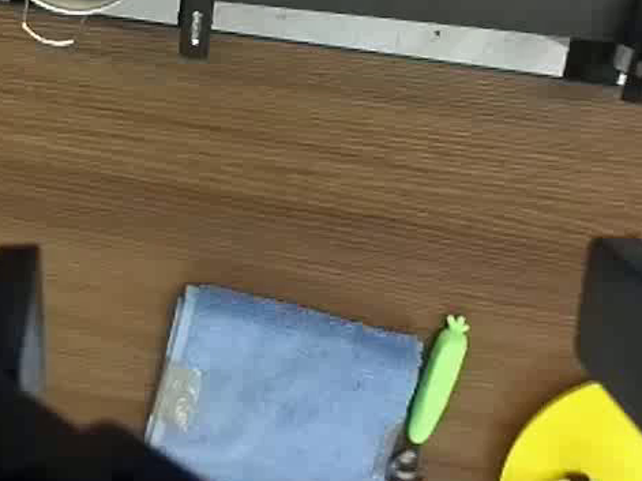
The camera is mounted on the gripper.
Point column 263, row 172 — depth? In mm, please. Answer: Roughly 687 mm
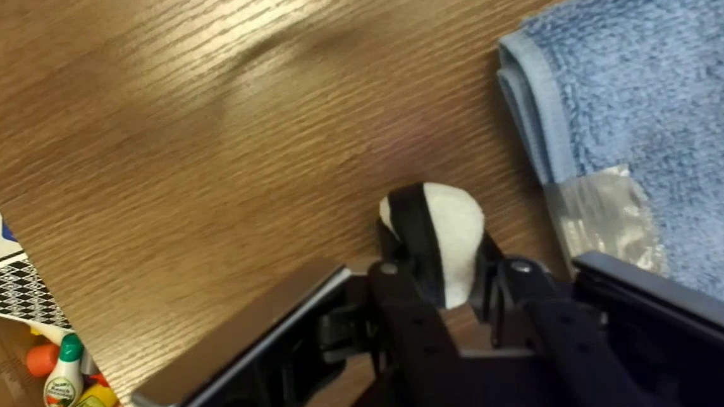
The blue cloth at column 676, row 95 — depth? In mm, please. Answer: Roughly 155 mm
